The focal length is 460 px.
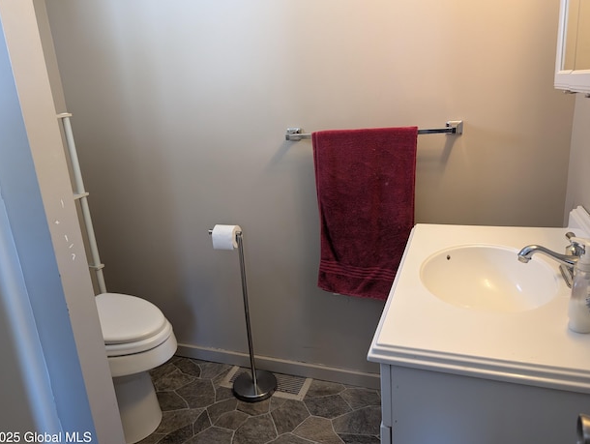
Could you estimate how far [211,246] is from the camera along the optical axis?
2.22m

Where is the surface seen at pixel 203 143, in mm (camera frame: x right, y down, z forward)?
(-409, -350, 2061)

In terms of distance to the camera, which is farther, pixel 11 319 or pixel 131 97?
pixel 131 97

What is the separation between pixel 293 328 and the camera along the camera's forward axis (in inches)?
86.6

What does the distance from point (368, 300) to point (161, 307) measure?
3.69 ft

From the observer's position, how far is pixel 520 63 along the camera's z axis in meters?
1.55

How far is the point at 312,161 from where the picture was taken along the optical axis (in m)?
1.91

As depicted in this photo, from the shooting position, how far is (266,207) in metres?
2.05

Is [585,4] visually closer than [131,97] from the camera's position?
Yes

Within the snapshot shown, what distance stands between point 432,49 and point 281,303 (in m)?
1.26

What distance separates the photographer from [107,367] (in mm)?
1180

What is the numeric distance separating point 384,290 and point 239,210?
0.74 metres

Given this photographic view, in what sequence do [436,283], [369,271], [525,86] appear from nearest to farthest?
[436,283] → [525,86] → [369,271]

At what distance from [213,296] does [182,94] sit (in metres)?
0.98

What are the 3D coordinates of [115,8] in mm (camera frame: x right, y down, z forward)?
(-785, -935, 2016)

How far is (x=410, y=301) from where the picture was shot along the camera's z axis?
107 centimetres

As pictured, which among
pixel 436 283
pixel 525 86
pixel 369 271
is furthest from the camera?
pixel 369 271

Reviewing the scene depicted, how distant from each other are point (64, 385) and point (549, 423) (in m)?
1.04

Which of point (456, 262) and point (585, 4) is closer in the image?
point (585, 4)

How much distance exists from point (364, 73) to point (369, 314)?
102cm

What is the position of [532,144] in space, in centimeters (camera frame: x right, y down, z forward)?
(82, -27, 161)

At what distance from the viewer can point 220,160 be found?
2055mm

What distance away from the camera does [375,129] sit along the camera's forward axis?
1.71 meters
